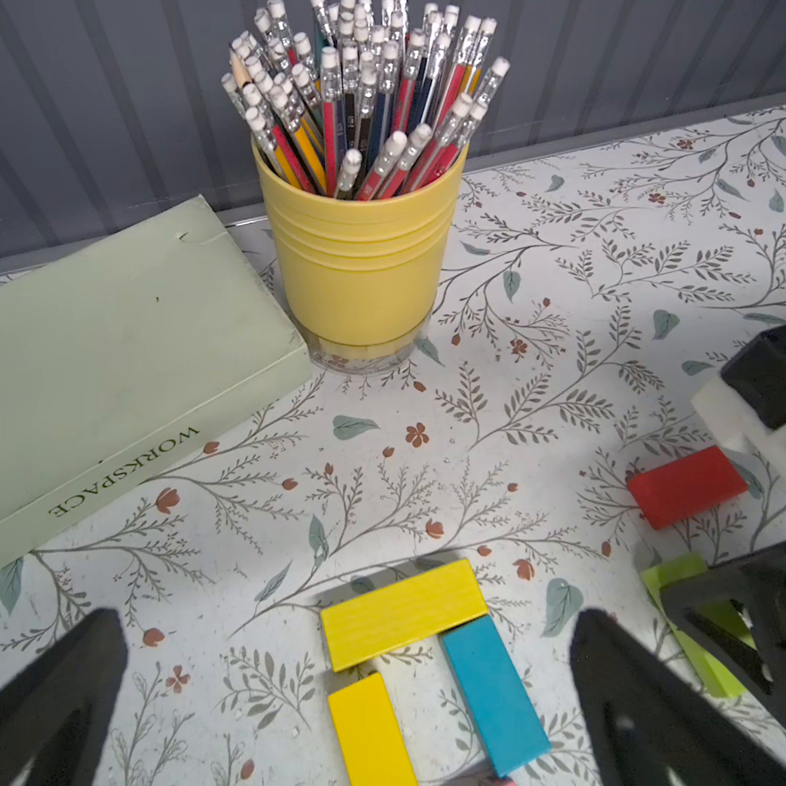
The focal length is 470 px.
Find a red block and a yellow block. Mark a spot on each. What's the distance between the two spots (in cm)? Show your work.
Red block: at (693, 483), depth ≈ 29.0 cm
Yellow block: at (422, 605), depth ≈ 26.2 cm
Offset in the image plane ≈ 18.1 cm
Depth offset = 29.0 - 26.2 = 2.8 cm
Distance = sqrt(offset in the image plane^2 + depth offset^2) = sqrt(18.1^2 + 2.8^2) = 18.3 cm
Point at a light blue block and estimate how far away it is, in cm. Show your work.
Position in the image: (502, 711)
Edges: (468, 708), (522, 683)
Size in pixels = sqrt((522 - 468)^2 + (708 - 683)^2) = 60 px
Real size ≈ 3.0 cm
Distance from the camera = focal length * real size / size in pixels = 470 * 3.0 / 60 = 23.5 cm
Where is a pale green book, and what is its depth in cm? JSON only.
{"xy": [29, 401], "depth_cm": 30.5}
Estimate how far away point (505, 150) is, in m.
0.520
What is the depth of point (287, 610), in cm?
27.6
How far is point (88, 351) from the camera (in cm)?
32.4
